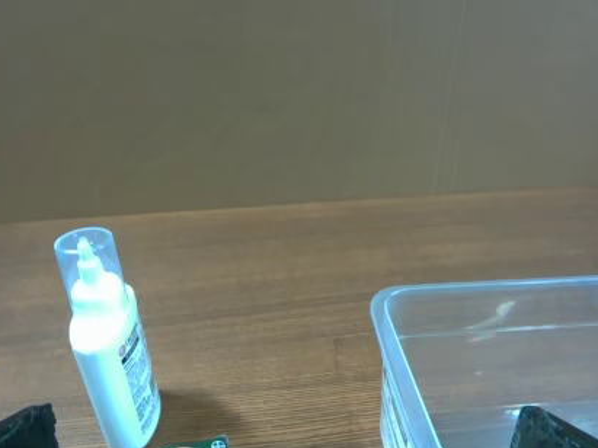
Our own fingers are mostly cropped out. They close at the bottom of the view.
(1) Distance from the jaw tips to the container seen at [582, 346] along the approach axis?
Solution: approximately 17.7 centimetres
(2) How far does the container seen at [582, 346] sit to either side of the jaws?
Solution: right by 18.9 centimetres
